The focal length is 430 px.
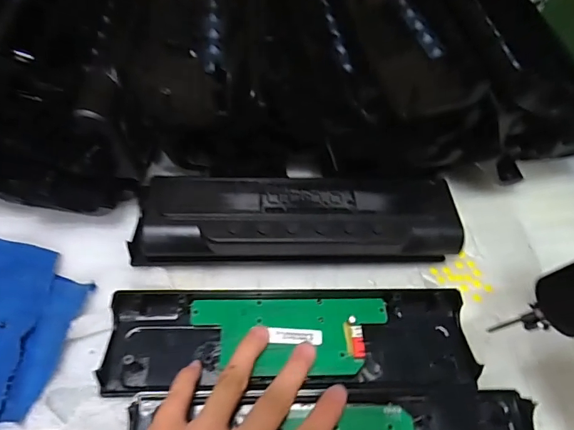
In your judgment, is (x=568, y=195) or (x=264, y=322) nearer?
(x=264, y=322)

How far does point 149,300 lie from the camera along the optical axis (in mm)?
308

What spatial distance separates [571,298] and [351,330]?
0.136 metres

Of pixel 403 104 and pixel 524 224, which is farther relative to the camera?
pixel 524 224

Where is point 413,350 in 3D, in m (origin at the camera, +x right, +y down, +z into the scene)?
(0.090, 0.097, 0.308)

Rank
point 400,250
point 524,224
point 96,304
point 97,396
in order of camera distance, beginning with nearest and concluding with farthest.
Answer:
point 97,396, point 96,304, point 400,250, point 524,224

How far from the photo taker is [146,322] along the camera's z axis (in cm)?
30.1

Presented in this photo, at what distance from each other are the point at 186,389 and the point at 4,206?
231 mm

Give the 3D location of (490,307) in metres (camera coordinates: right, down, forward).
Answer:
(0.153, 0.070, 0.326)

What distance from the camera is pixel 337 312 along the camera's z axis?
0.310m

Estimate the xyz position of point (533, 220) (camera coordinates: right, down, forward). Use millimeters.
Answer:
(218, 5, 384)

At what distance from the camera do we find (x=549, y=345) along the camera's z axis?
1.030 ft

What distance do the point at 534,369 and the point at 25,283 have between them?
369 mm

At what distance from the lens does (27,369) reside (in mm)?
277

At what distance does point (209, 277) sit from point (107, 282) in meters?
0.074

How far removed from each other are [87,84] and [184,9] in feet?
0.497

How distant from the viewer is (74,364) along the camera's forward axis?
0.286 metres

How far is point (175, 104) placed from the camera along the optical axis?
0.343 metres

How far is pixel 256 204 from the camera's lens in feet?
1.103

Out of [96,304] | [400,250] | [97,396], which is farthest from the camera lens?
[400,250]

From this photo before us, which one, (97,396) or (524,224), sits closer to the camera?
(97,396)

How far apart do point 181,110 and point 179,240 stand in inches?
4.23

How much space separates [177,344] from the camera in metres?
0.298
